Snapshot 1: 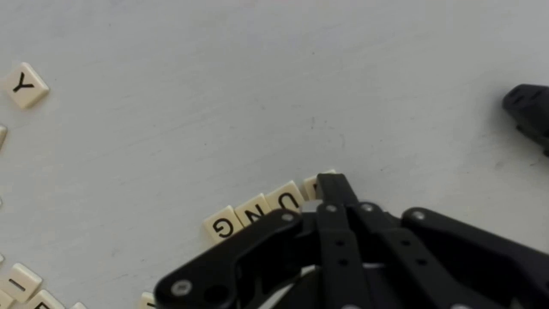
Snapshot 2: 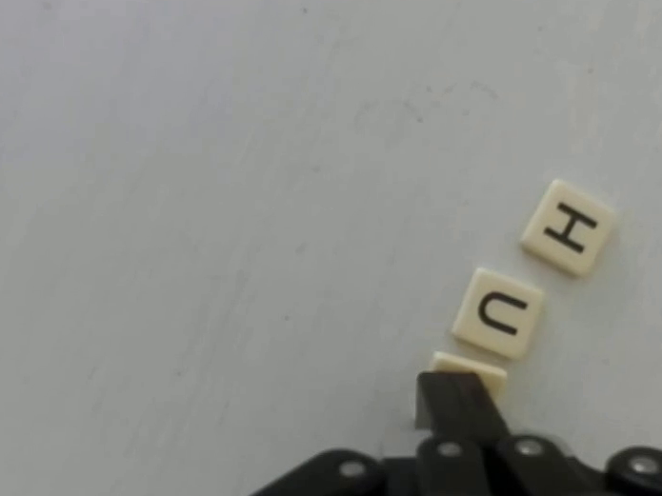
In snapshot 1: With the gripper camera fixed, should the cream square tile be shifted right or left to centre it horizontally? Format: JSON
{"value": "right"}
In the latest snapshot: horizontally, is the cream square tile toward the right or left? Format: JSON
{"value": "right"}
